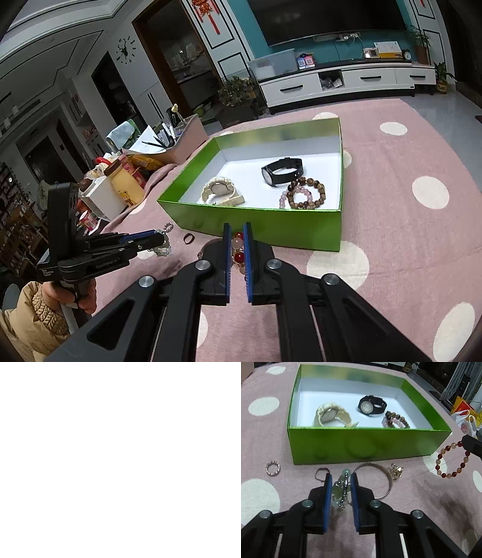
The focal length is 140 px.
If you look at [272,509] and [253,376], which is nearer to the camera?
[272,509]

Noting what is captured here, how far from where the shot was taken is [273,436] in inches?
7.64

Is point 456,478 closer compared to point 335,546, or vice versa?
point 335,546

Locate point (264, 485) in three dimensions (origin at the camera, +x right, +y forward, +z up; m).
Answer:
(-0.125, 0.149, -0.039)

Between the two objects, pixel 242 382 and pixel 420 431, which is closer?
pixel 420 431

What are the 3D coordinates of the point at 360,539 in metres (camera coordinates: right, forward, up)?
(0.002, 0.154, -0.099)

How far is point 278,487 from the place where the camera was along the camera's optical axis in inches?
6.14

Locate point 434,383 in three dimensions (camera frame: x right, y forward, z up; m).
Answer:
(1.473, 2.128, 1.379)

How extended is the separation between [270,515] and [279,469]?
0.119 meters

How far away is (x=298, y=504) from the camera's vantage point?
0.250 feet

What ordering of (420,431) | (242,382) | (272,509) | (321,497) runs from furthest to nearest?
(242,382)
(420,431)
(272,509)
(321,497)

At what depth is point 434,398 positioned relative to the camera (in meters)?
1.771

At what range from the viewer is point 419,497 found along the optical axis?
0.703 feet

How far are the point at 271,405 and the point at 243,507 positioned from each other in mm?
213

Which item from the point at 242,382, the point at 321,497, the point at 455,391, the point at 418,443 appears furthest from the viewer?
the point at 455,391

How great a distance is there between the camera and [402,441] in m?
0.200

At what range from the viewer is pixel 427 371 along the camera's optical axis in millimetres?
2299

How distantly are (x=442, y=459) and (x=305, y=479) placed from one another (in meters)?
0.286

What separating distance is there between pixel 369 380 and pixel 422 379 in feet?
8.823

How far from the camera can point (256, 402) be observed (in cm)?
22.1

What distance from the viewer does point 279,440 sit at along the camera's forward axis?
0.635 feet

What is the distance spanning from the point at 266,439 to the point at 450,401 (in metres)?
2.430

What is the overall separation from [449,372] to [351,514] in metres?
3.023
